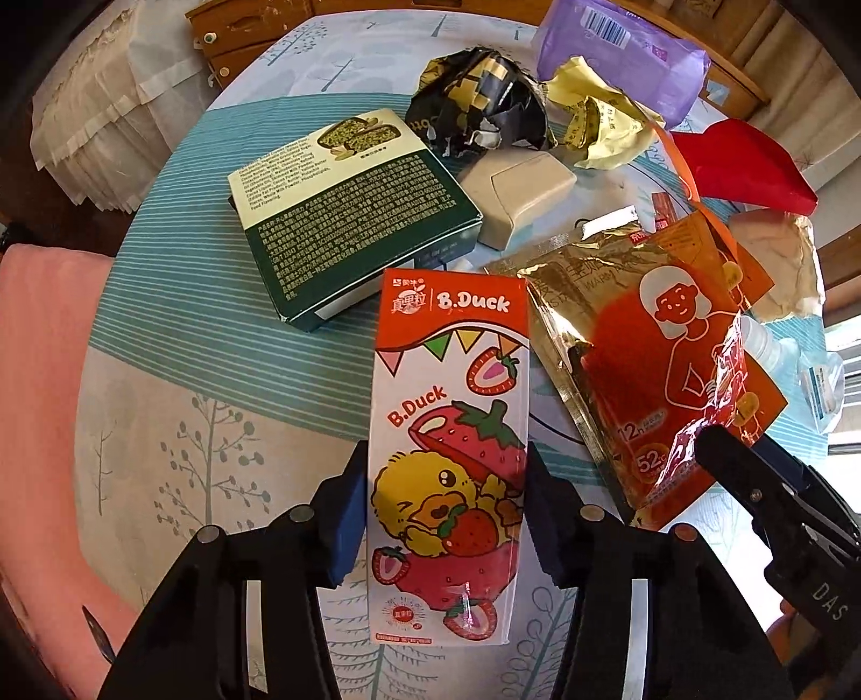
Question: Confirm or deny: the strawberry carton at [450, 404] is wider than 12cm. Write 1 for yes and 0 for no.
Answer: 0

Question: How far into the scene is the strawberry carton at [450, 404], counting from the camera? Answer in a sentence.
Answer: The range from the camera to the strawberry carton at [450, 404] is 3.9in.

